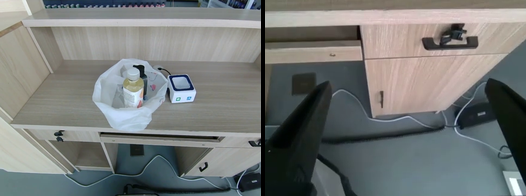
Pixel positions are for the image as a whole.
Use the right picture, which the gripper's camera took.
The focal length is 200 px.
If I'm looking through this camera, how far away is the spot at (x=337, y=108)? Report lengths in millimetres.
952 mm
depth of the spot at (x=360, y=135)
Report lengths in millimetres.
914 mm
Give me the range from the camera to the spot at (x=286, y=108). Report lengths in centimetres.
92.5 cm
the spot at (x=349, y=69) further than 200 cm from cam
no
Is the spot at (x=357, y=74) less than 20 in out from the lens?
no
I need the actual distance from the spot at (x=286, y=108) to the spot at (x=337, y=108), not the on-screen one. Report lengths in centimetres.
24.4 cm
